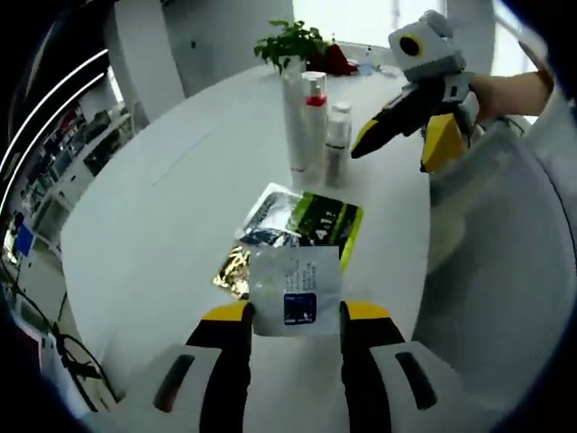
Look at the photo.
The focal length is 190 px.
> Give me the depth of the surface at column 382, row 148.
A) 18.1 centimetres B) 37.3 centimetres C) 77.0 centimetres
B) 37.3 centimetres
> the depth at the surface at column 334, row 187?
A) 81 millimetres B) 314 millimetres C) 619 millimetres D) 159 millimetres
B) 314 millimetres
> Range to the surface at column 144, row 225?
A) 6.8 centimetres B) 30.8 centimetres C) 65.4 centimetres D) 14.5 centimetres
B) 30.8 centimetres
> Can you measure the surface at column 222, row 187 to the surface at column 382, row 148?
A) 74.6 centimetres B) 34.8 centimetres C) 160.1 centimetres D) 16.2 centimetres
B) 34.8 centimetres
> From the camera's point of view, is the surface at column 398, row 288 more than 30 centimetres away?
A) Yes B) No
B) No
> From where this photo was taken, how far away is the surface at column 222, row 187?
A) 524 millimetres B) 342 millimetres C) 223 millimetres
B) 342 millimetres
